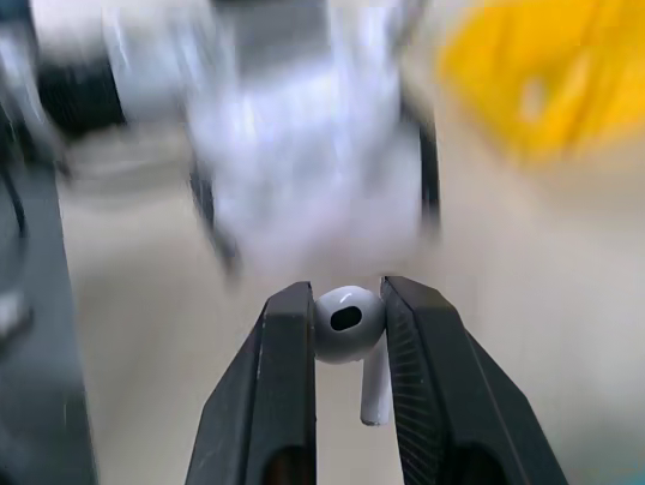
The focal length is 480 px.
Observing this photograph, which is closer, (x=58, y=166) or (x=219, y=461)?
(x=219, y=461)

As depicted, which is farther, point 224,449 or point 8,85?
point 8,85

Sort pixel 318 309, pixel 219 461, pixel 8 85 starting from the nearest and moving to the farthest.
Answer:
1. pixel 219 461
2. pixel 318 309
3. pixel 8 85

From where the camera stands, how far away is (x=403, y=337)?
0.080 meters

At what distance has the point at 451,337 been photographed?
0.234 ft

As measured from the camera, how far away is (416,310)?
3.03 inches

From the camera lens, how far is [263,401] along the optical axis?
0.062 metres

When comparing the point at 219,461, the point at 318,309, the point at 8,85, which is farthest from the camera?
the point at 8,85

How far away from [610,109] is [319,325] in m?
0.317

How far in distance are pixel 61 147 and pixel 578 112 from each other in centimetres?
31.7

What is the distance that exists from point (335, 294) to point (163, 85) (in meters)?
0.204

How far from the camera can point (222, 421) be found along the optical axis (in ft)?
0.203

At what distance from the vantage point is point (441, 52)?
0.361 metres

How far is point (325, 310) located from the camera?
9.4 cm

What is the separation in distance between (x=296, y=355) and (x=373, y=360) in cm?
4.3

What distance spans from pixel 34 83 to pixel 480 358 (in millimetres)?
275

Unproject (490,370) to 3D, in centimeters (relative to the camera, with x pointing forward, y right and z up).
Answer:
(6.8, 2.4, -1.8)

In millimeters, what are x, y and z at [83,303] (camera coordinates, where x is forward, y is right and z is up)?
(301, -153, -39)

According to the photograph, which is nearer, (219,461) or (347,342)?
(219,461)

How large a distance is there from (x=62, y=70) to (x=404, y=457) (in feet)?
0.873

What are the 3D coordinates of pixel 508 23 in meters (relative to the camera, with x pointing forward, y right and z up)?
(0.366, 0.143, 0.168)

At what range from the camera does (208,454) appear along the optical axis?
0.059 meters

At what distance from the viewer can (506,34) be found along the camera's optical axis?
37.1cm
